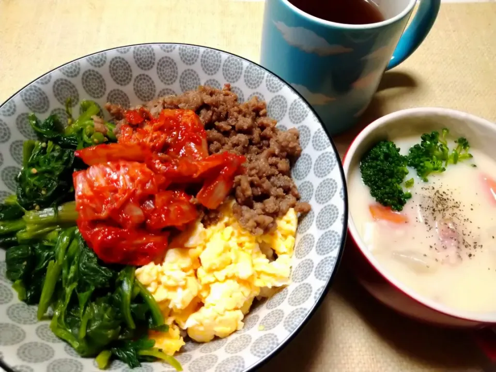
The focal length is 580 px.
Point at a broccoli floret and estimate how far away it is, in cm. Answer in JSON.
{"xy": [385, 174], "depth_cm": 30.9}
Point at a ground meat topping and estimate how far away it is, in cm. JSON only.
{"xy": [248, 141], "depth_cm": 30.4}
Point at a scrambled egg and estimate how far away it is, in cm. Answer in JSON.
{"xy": [216, 278], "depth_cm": 27.7}
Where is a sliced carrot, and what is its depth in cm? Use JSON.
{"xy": [387, 214], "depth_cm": 30.8}
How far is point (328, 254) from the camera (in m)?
0.266
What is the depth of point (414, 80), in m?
0.391
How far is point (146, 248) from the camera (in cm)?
27.1
